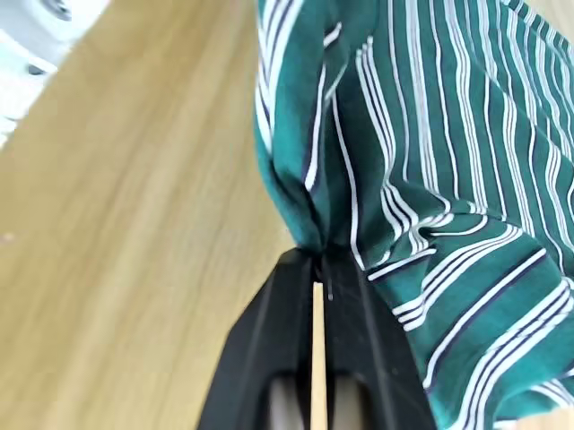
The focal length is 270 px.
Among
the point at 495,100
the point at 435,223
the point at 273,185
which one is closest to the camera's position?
the point at 273,185

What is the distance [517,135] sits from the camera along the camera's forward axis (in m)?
0.20

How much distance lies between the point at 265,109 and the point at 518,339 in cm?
13.4

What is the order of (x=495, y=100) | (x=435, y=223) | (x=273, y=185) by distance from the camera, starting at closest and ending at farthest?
1. (x=273, y=185)
2. (x=435, y=223)
3. (x=495, y=100)

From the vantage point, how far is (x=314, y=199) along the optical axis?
8.4 centimetres

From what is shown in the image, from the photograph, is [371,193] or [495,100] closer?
[371,193]

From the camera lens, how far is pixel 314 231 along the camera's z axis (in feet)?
0.28

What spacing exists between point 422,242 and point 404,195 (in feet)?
0.08

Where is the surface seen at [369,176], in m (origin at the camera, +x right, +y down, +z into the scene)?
(0.033, -0.023, 0.117)

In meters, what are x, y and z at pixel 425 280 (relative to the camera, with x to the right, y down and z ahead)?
(0.055, 0.021, 0.113)

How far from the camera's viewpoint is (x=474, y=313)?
0.11 metres

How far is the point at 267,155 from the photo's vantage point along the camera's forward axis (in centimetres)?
8.4

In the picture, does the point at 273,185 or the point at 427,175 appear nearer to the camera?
the point at 273,185

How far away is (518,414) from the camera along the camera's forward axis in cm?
11.0

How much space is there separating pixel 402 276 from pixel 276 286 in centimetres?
5.9

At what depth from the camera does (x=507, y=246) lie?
13.0 cm

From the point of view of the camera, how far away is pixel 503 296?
0.384 ft

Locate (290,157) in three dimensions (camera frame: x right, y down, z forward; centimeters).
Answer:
(-0.1, -2.2, 8.1)

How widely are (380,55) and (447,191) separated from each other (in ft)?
0.28

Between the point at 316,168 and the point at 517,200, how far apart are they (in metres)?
0.17

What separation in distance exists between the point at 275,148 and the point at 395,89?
4.50 inches

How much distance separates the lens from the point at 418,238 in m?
0.12

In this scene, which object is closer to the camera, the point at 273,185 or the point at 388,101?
the point at 273,185
